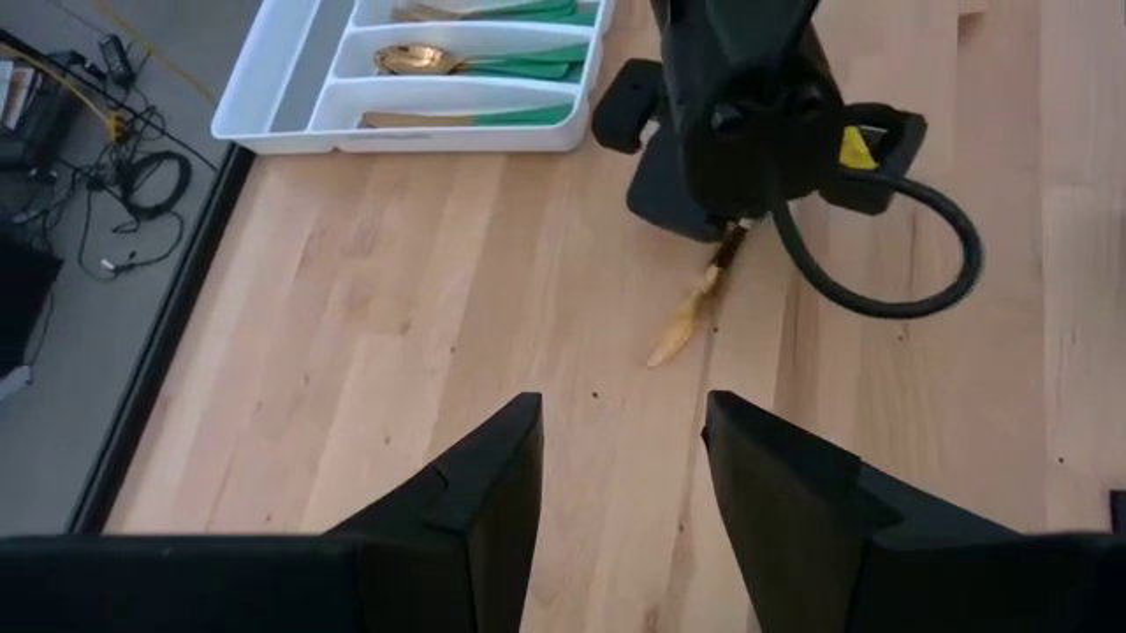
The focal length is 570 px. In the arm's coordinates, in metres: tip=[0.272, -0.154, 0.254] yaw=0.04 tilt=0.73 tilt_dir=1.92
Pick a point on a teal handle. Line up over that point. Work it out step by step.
Teal handle: at (549, 115)
Where the gripper would land: (699, 492)
Gap right in the picture ≈ -0.098 m
Gap up in the picture ≈ 0.300 m
Picture right, in the arm's axes = (cos(yaw), sin(yaw)) = (cos(0.04), sin(0.04)) = (0.999, 0.040)
Picture up, in the arm's axes = (-sin(yaw), cos(yaw)) = (-0.040, 0.999)
Move = gap right × picture right + gap up × picture up = -0.098 × (0.999, 0.040) + 0.300 × (-0.040, 0.999) = (-0.110, 0.296) m
New position = tip + move = (0.272, -0.154) + (-0.110, 0.296) = (0.162, 0.142) m
Length of the move = √((-0.110)² + 0.296²) = 0.316 m
Lined up to begin with (within 0.02 m)? 0.316 ≥ 0.02, so no
